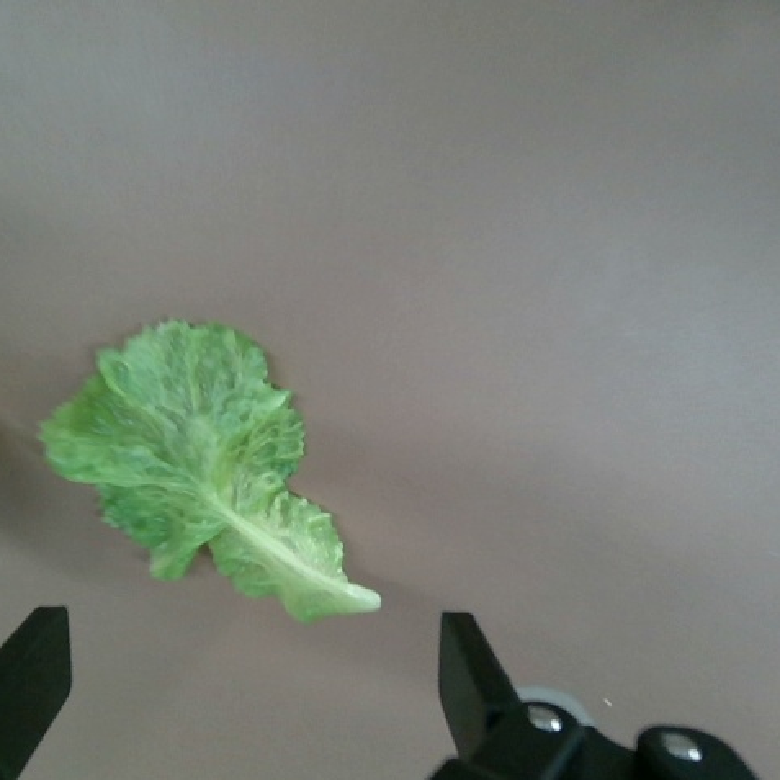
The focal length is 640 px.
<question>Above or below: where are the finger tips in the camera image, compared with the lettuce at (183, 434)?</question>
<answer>Below.</answer>
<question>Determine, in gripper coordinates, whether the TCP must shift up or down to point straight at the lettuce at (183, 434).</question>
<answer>Up.</answer>
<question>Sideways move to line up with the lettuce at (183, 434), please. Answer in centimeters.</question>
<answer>4.3 cm to the left.</answer>
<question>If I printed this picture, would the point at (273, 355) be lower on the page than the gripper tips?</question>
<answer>No.</answer>
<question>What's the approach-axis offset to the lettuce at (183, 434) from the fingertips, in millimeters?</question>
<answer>~136 mm.</answer>
